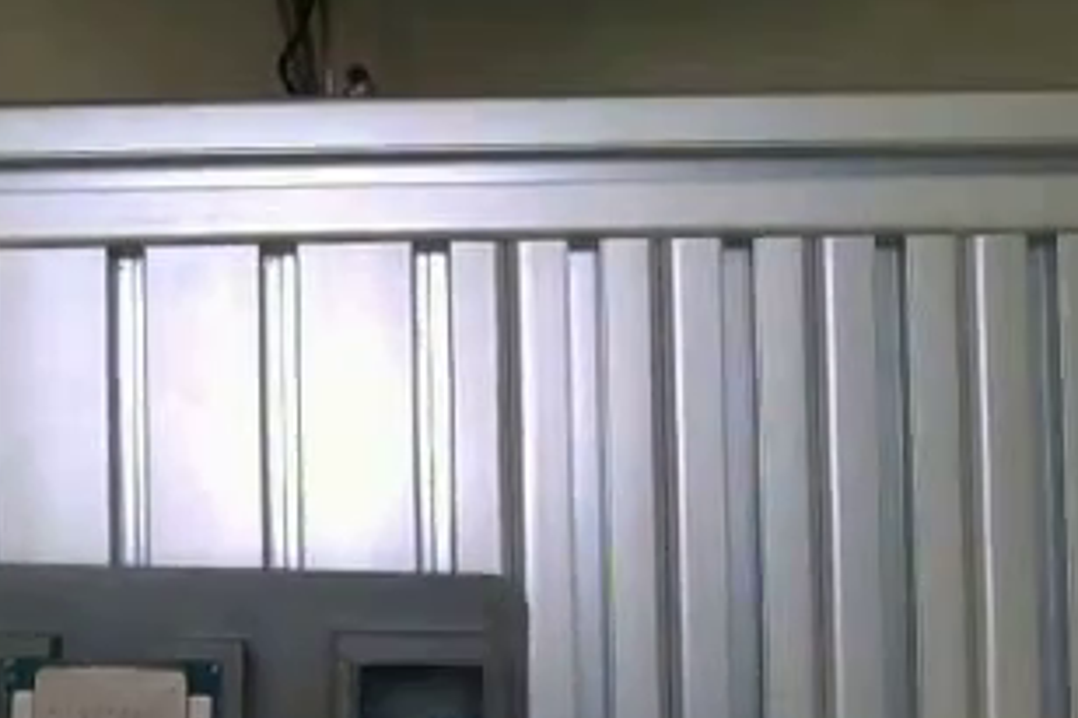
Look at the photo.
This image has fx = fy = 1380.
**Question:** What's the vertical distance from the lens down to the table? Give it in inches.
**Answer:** It's 13.9in up.

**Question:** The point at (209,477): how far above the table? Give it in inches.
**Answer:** It's 0.0in up.

